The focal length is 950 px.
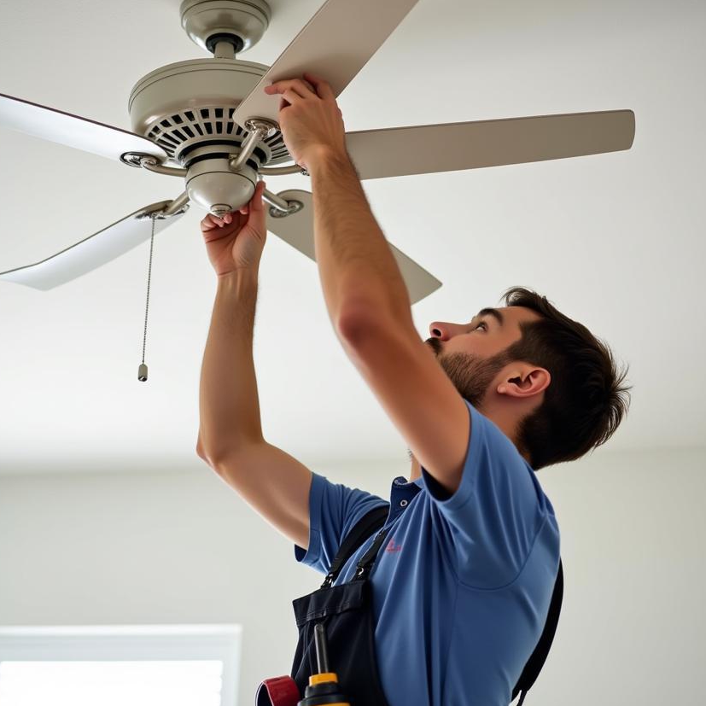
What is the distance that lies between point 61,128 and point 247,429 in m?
0.51

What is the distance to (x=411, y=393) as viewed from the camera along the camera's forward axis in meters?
0.94

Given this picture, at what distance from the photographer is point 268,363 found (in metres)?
2.84

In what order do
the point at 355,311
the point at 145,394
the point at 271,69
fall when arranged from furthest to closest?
the point at 145,394 > the point at 271,69 > the point at 355,311

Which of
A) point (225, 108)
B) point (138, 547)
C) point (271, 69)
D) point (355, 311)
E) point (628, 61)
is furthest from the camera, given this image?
point (138, 547)

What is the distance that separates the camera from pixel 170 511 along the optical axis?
12.2 feet

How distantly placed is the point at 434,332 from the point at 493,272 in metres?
1.03

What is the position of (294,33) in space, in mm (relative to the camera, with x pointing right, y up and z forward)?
(-96, 531, 1593)

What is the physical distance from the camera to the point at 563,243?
2.20 m

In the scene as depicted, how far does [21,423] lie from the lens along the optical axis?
10.8ft

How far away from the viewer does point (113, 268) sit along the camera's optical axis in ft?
7.63

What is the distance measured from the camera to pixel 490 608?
1.06 meters

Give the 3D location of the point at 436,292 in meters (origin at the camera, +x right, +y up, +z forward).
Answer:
(0.22, 0.16, 2.47)

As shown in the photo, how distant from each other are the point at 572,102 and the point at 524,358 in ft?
2.21

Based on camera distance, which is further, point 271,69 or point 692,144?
point 692,144

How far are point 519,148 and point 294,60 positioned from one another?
0.35 m

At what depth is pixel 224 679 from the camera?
357cm

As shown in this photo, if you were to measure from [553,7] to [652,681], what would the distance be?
2.47 m

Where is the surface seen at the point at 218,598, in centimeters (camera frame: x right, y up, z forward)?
(-51, -92, 357)

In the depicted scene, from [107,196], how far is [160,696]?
7.37 feet

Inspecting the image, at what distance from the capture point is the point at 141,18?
1541 millimetres
